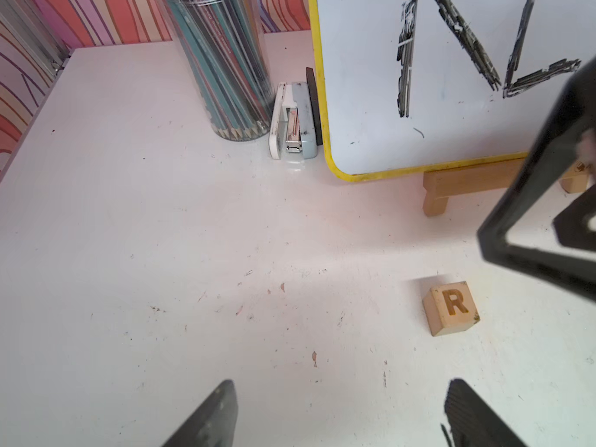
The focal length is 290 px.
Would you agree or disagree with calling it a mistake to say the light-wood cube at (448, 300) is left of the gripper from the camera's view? agree
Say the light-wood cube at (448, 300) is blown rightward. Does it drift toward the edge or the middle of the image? the edge
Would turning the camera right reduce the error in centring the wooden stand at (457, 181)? yes
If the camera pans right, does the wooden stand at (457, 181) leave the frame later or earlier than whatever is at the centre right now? later
